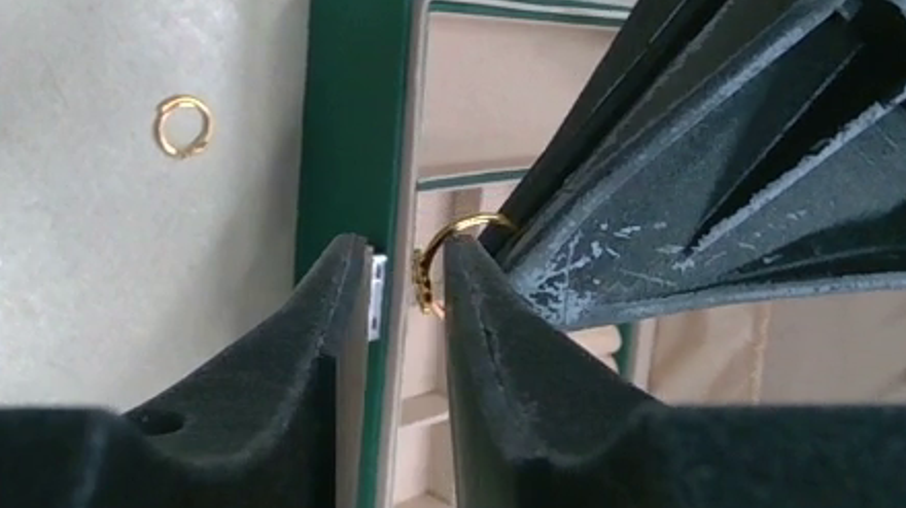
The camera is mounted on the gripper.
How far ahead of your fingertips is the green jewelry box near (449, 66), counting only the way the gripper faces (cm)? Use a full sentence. Along the gripper's pointing direction, the green jewelry box lies ahead of the fingertips by 16.7 centimetres.
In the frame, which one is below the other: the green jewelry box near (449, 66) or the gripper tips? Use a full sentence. In the frame, the gripper tips are below the green jewelry box near (449, 66).
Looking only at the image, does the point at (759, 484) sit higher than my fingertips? No.
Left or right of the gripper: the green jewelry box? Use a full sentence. Relative to my fingers, the green jewelry box is on my right.
